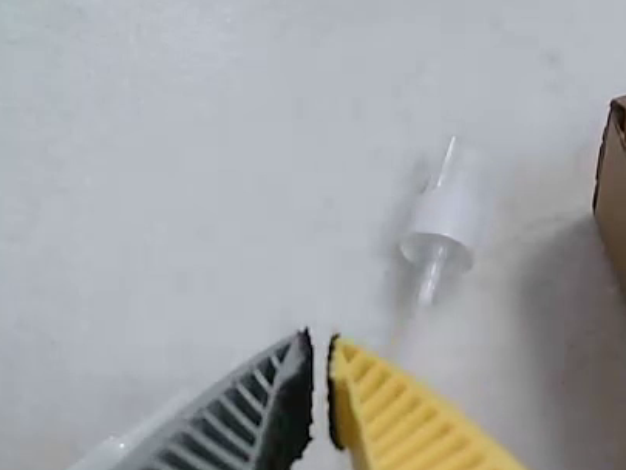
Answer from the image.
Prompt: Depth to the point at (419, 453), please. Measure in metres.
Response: Somewhere near 0.102 m.

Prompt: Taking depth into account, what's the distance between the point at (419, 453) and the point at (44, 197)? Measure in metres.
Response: About 0.216 m, straight-line.

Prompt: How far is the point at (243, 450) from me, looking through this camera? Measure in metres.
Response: 0.102 m or so.

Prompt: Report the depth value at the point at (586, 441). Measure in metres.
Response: Somewhere near 0.185 m.

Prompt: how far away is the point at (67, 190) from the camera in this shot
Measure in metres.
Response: The camera is 0.275 m from the point at (67, 190).

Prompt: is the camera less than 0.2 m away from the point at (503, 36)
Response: nope

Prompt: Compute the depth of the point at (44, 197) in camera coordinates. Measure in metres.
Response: Close to 0.276 m.

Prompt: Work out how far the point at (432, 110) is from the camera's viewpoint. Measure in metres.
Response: 0.261 m or so.

